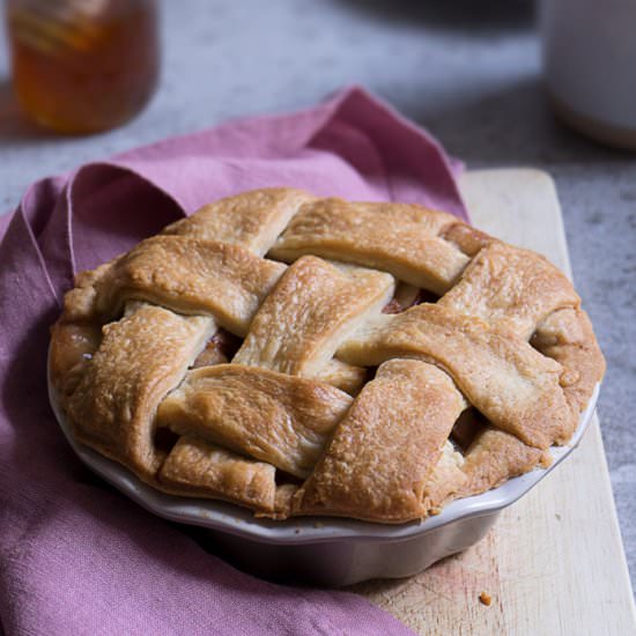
Q: Report the depth value at the fluted ceramic pie dish near (326, 534).
(a) 126.4 centimetres
(b) 271.7 centimetres
(c) 584.2 centimetres
(d) 58.8 centimetres
A: (d) 58.8 centimetres
Q: Report the depth value at the pie near (323, 360).
(a) 119.5 centimetres
(b) 62.8 centimetres
(c) 17.3 centimetres
(d) 33.0 centimetres
A: (b) 62.8 centimetres
Q: Report the depth value at the pastry strip near (474, 367).
(a) 61.7 centimetres
(b) 30.9 centimetres
(c) 123.2 centimetres
A: (a) 61.7 centimetres
Q: The pie near (323, 360) — how long is it?
(a) 37.7 centimetres
(b) 22.4 centimetres
A: (b) 22.4 centimetres
